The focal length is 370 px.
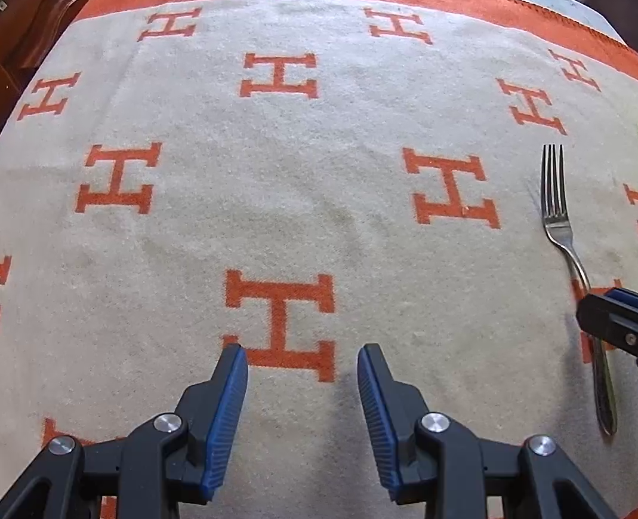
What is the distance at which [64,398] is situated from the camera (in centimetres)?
12.7

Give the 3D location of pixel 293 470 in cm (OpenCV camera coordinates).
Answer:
(-0.9, 8.2, 12.6)

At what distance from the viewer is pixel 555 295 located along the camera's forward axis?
159 mm

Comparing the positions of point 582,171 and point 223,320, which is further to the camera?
point 582,171

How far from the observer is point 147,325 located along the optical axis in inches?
5.63

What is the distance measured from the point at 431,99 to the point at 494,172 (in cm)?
6.0

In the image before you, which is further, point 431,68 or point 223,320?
point 431,68

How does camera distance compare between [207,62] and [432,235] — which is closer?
[432,235]

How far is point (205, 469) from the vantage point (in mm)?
70

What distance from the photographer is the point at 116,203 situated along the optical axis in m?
0.164

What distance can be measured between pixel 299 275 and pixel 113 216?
9.8 centimetres

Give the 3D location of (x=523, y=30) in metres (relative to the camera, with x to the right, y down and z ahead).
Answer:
(0.193, -0.211, 0.252)

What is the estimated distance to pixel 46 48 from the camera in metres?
0.291

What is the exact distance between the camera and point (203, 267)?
154 mm

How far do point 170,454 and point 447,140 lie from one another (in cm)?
19.5

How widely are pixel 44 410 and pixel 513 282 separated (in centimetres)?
23.0

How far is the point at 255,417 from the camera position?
0.133 m

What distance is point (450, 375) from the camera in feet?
0.468

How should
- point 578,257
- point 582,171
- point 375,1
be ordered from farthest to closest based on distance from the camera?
point 375,1
point 582,171
point 578,257

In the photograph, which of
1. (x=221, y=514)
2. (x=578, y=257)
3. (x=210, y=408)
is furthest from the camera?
(x=578, y=257)

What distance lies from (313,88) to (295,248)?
0.102 metres

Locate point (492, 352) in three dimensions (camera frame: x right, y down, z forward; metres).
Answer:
(0.078, 0.041, 0.147)

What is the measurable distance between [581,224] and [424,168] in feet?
0.340
